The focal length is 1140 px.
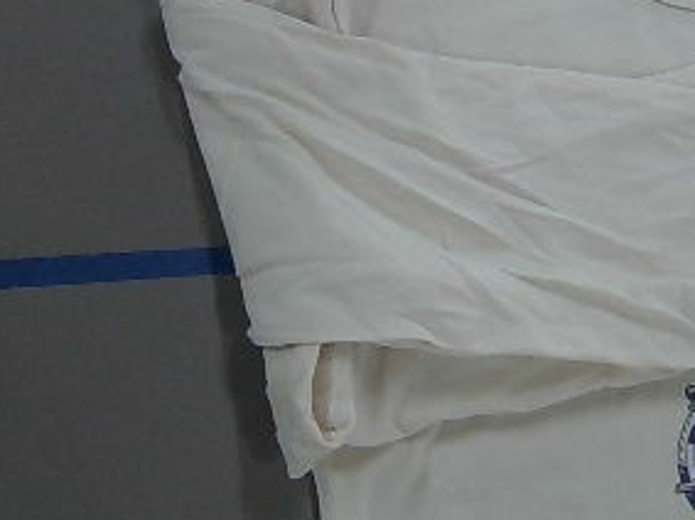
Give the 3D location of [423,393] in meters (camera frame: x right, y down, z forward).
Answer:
(0.027, 0.046, 0.403)

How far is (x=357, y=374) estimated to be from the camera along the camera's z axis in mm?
398

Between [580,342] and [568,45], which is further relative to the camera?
[568,45]

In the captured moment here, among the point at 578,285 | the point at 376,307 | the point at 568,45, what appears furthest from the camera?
the point at 568,45

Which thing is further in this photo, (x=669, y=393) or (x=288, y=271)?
(x=669, y=393)

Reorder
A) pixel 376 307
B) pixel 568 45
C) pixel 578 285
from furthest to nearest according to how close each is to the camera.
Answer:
pixel 568 45, pixel 578 285, pixel 376 307

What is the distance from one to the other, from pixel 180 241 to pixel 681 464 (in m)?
0.198

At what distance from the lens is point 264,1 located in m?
0.437

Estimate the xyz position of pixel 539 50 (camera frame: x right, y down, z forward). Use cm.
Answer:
(7.7, -8.5, 45.4)

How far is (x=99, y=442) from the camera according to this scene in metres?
0.390

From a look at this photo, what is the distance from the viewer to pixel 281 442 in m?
0.384

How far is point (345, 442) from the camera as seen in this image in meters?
0.377

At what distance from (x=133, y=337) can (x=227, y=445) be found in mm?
48

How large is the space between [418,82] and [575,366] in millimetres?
124

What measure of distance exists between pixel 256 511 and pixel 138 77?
0.527 feet

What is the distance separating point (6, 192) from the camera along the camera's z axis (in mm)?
409

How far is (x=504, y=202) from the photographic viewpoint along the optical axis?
428mm

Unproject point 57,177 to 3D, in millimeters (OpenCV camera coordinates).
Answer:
(-99, -29, 413)

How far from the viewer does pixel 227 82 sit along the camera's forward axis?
42.7 cm

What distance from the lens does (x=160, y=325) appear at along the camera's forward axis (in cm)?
40.4

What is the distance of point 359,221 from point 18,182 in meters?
0.117

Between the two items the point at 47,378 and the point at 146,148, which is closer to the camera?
the point at 47,378

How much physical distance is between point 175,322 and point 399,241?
0.080 m
